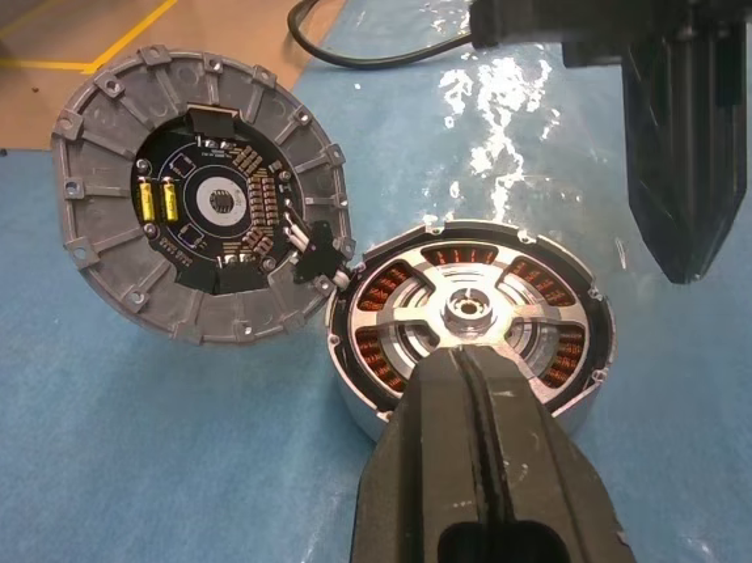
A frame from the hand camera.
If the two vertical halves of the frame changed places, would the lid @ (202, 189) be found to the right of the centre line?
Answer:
yes
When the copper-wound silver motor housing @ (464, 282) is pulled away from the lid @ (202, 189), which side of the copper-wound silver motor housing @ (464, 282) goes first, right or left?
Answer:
right
